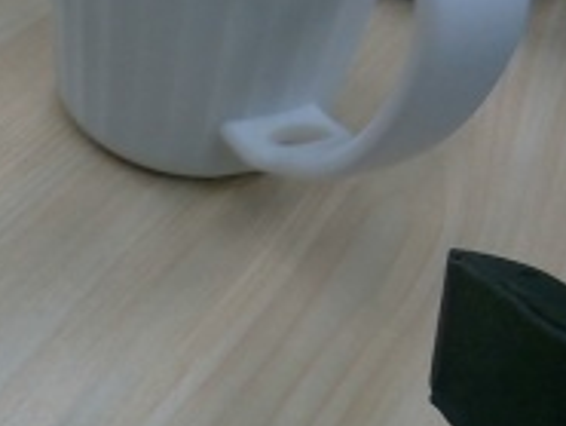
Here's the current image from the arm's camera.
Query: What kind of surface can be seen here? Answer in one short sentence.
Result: It is a light surface with a wood grain pattern.
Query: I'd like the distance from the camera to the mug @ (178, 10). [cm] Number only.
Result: 14.7
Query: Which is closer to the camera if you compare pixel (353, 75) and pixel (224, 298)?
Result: pixel (224, 298)
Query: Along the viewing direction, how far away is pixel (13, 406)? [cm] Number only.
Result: 13.0
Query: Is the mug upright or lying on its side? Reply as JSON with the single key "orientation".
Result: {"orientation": "upright"}
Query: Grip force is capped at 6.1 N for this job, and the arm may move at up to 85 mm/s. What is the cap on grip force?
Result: 6.1 N
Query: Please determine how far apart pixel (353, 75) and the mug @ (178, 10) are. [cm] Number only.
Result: 9.7
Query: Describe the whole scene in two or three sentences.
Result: A pale mug with a ribbed side stands on a light wood-grain surface, with its handle towards the right and its top out of view. A dark gripper finger shows in the lower right corner. The rest of the surface in front of the mug is clear.
